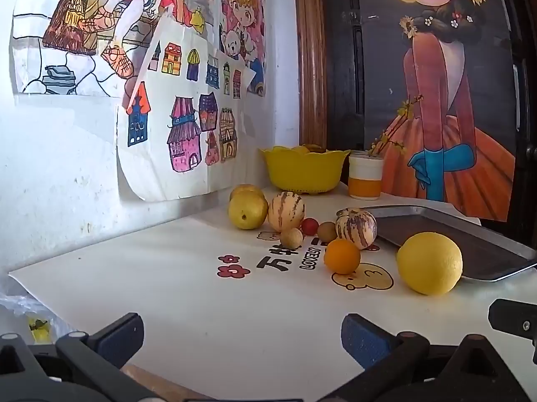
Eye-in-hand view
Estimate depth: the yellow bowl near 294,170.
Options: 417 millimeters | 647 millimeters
647 millimeters
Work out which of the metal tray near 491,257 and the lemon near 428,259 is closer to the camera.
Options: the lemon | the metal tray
the lemon
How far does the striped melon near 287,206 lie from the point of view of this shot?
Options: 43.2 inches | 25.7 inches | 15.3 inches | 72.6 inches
15.3 inches
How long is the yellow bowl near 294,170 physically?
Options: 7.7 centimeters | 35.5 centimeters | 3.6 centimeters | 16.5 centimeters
16.5 centimeters
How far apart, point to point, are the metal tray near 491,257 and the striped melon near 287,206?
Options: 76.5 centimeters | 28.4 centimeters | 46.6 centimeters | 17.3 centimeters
28.4 centimeters
